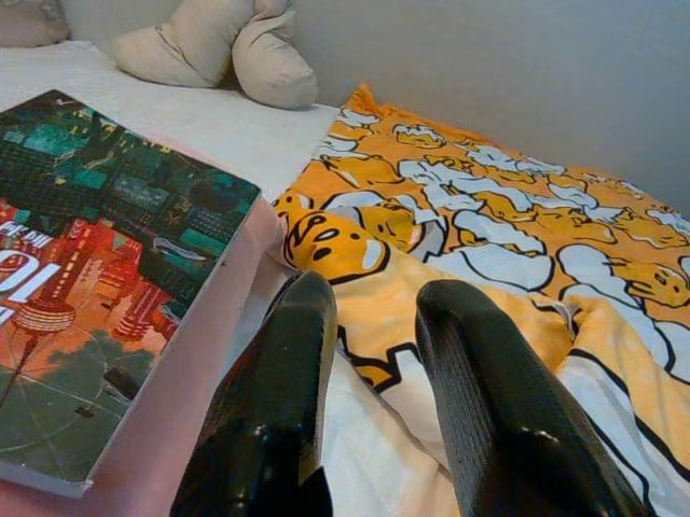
1. What's the depth of the spot at (60, 401) in this frame?
Roughly 5.9 inches
2. distance camera the spot at (418, 278)
Roughly 15.2 inches
3. From where this photo was taken, how far away is the spot at (59, 474)?
Roughly 5.4 inches
4. I'd like the distance from the camera to the spot at (436, 294).
Roughly 3.6 inches
5. From the camera, how far is the spot at (372, 94)?
Roughly 47.5 inches
6. Who is nearer to the camera, the spot at (220, 80) or the spot at (355, 145)?
The spot at (355, 145)
7. Q: distance between the spot at (436, 294) and the spot at (60, 401)?
Roughly 5.4 inches
